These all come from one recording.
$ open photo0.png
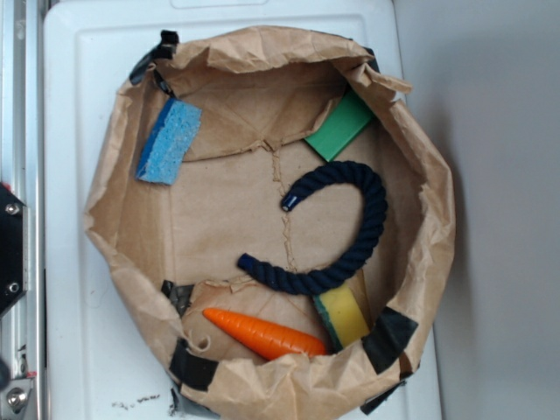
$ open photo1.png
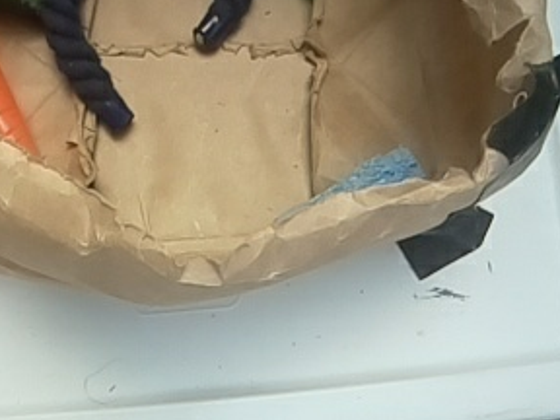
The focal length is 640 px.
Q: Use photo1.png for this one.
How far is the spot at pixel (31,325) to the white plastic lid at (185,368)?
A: 0.071 m
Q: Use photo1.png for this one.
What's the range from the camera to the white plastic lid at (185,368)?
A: 0.278 m
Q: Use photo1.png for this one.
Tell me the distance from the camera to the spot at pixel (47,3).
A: 0.268 m
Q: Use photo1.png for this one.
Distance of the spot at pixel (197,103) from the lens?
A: 0.303 m
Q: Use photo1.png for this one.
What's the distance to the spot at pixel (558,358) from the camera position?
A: 0.310 m
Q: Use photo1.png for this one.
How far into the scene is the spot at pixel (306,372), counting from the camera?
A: 0.288 m
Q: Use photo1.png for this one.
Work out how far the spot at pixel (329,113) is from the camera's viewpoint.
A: 0.308 m
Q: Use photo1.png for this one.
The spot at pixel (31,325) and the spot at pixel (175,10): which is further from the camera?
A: the spot at pixel (175,10)
